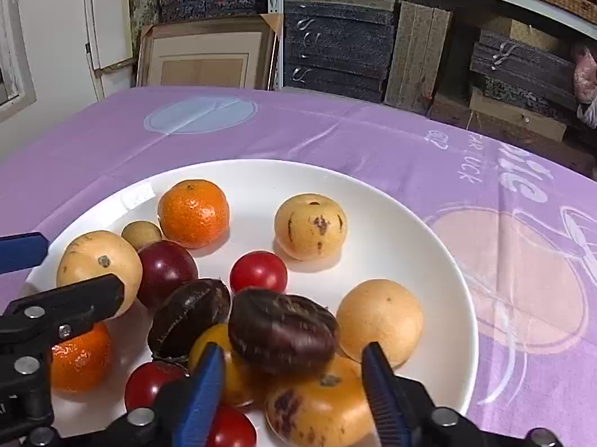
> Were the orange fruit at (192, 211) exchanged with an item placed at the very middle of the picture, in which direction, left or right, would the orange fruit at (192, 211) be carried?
right
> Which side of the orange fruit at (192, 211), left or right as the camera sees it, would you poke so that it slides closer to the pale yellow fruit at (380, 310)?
left
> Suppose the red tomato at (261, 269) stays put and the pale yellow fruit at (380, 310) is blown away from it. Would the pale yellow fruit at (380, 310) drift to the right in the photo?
yes
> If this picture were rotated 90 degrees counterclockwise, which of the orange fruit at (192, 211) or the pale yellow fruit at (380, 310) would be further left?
the orange fruit
